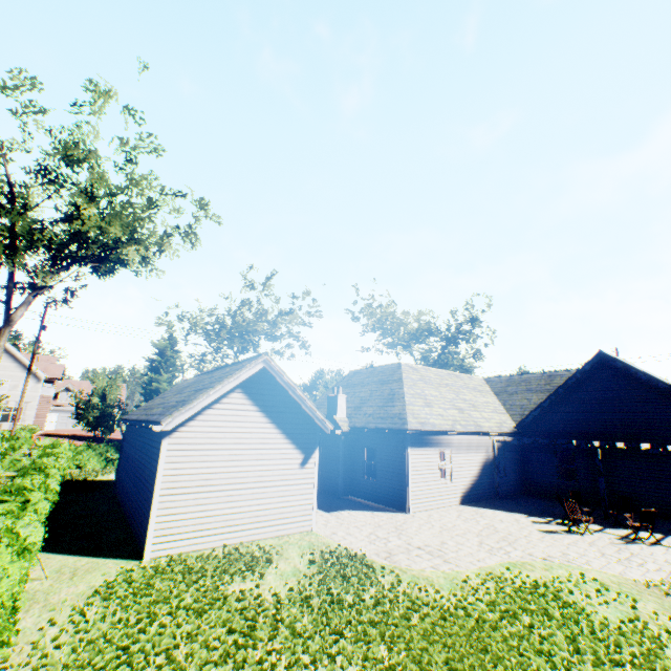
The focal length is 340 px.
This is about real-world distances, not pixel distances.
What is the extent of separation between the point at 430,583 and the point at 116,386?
27.2 metres

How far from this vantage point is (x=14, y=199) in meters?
18.6

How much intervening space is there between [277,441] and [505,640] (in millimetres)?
7609

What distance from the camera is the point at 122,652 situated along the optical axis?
5.23 meters

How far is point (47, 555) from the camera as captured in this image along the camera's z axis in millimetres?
8656

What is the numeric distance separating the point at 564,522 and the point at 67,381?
69.4 metres

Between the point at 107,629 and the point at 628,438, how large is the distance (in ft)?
70.1

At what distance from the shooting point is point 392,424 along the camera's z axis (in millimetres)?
15914

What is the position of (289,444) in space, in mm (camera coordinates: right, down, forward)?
(-1580, 3760, 11625)

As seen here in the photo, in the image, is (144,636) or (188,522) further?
(188,522)

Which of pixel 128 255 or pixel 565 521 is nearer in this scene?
pixel 565 521

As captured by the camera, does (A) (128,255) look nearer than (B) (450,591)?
No

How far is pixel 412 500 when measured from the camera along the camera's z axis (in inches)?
572

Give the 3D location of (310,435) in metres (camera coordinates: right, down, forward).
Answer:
(-0.89, 3.63, 12.17)

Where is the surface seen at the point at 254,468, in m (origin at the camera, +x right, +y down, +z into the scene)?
(-2.60, 4.25, 10.74)

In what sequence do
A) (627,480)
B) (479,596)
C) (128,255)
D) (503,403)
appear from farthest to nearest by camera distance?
(503,403) > (128,255) > (627,480) > (479,596)

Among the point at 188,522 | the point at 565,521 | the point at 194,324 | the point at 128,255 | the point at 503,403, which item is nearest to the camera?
the point at 188,522

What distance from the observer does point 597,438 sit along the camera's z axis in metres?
17.6

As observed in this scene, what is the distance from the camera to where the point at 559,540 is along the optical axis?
11414 mm

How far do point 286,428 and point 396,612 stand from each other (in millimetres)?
6237

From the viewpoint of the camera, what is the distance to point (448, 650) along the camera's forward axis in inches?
217

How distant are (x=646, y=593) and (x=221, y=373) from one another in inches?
515

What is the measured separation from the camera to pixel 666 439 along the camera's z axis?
15531 millimetres
